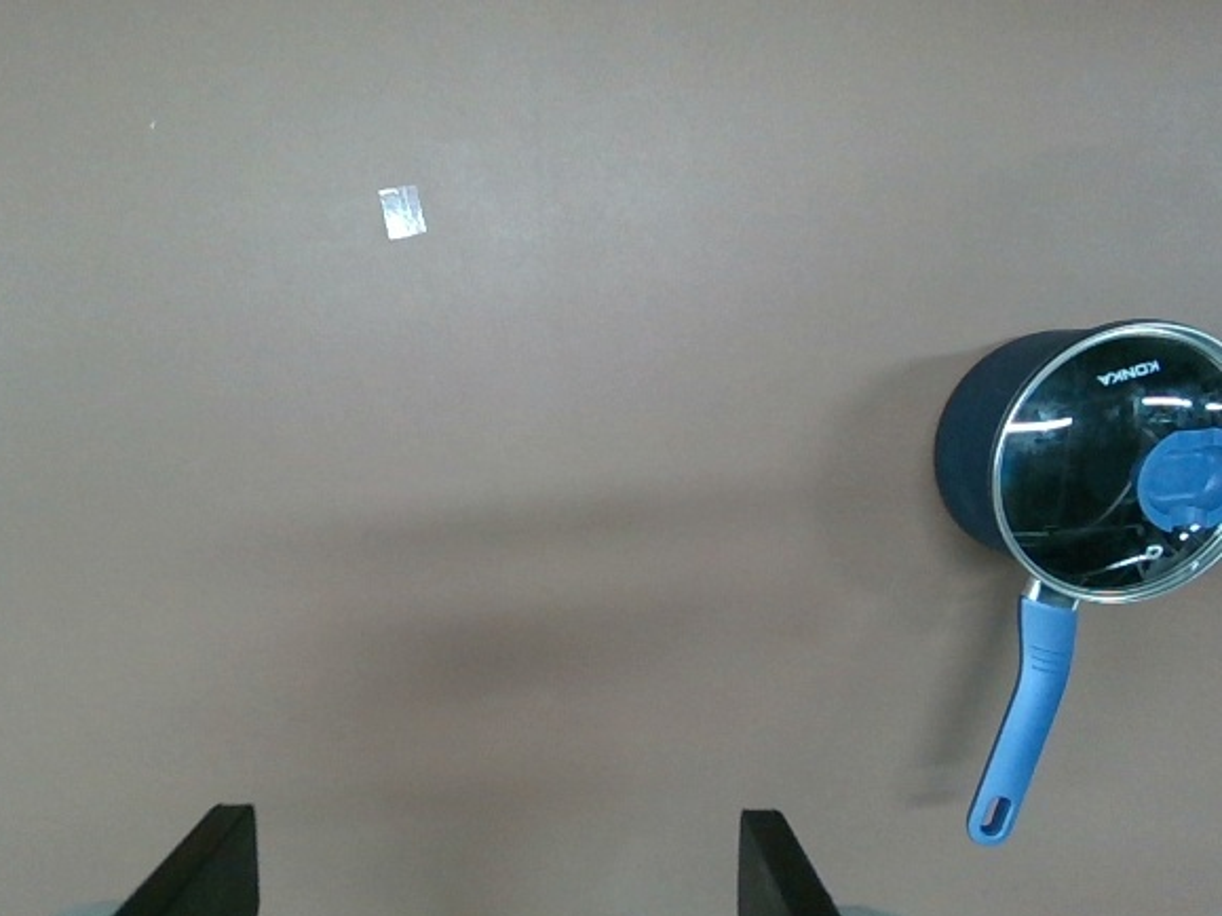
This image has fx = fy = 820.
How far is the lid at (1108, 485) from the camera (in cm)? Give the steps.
Actual size: about 16.8 cm
Edges: (1108, 330), (1108, 600)
Size in the image = 600 - 330 = 270 px
Distance from the camera = focal length * actual size / size in the image = 820 * 16.8 / 270 = 51.0 cm
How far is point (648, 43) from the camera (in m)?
0.509
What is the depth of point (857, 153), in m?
0.527
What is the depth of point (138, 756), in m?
0.600
